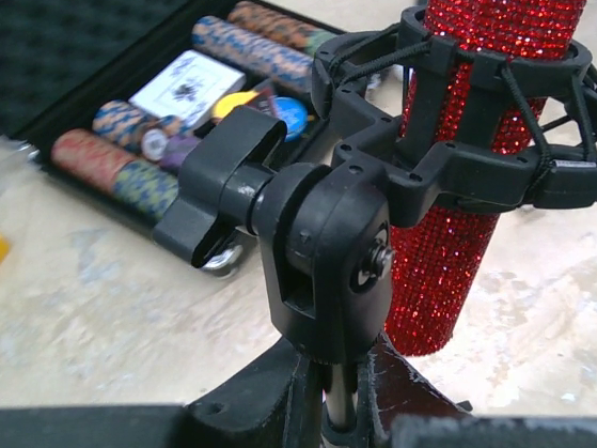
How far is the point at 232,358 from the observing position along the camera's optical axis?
0.353 m

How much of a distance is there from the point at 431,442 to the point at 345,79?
4.00 inches

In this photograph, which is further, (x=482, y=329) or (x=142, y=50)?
(x=142, y=50)

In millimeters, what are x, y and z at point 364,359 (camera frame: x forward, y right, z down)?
(95, 14, 29)

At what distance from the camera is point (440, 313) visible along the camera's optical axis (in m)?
0.155

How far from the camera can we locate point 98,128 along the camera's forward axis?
1.447 feet

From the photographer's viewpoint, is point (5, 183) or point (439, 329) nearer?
point (439, 329)

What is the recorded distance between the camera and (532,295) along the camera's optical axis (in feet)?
1.176

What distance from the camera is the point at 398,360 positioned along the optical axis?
9.4 cm

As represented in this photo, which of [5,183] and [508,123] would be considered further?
[5,183]

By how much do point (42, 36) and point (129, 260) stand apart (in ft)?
0.689

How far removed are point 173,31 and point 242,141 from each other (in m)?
0.477

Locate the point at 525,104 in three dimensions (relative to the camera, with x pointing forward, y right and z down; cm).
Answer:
(10.1, 5.3, -2.8)

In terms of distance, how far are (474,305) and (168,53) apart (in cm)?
39.1

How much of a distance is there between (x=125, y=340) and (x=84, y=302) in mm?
50

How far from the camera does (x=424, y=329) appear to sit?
0.159 m

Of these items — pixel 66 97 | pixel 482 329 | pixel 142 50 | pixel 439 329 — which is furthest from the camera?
pixel 142 50

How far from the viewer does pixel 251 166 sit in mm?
85

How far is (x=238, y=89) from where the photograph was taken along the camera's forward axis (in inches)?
19.06

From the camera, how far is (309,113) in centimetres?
46.9

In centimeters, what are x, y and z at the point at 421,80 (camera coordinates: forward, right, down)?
(11.4, 3.1, -3.6)

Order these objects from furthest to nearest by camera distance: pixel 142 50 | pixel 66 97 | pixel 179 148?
pixel 142 50
pixel 66 97
pixel 179 148

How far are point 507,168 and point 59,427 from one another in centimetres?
9.0
